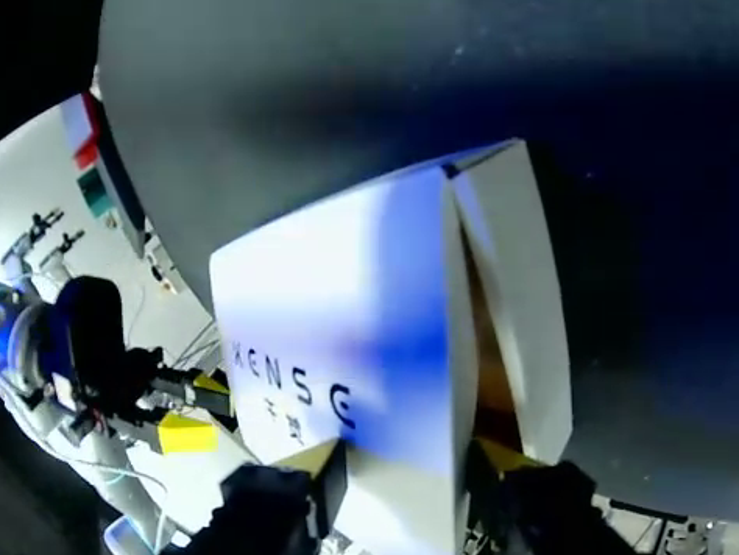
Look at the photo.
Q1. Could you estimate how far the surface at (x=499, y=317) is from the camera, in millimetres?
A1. I'd say 78 mm.

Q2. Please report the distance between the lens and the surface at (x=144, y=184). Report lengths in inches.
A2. The surface at (x=144, y=184) sits about 18.2 in away.

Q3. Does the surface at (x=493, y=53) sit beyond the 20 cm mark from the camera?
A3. no

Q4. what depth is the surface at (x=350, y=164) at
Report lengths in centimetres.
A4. It's roughly 13.3 cm from the lens.

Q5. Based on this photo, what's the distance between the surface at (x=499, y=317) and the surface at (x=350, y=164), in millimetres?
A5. Somewhere around 90 mm.

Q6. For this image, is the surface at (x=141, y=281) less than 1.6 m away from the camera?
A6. no

